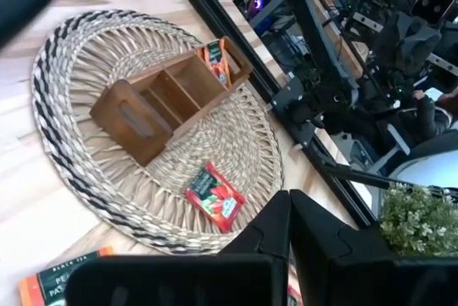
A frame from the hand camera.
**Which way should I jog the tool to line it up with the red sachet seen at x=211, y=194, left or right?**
Left.

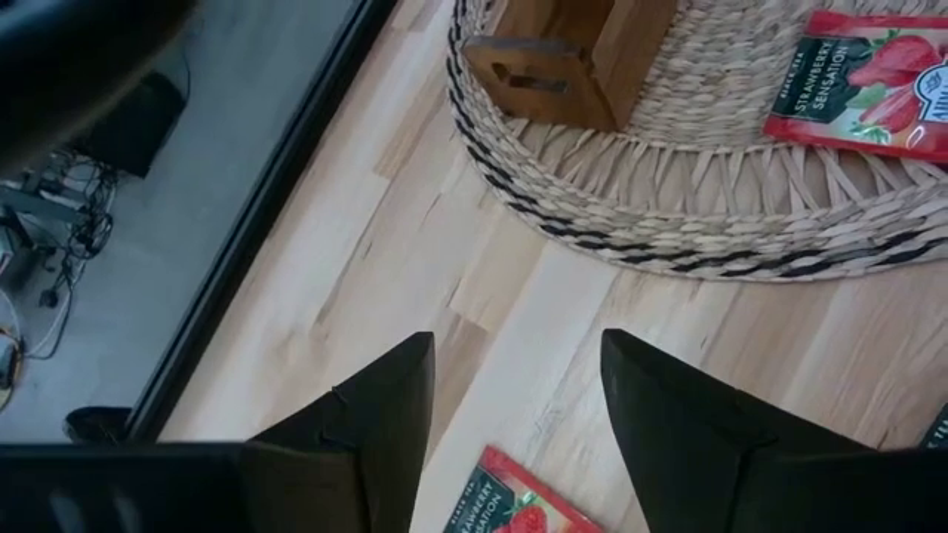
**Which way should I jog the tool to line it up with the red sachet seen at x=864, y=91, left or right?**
Right.

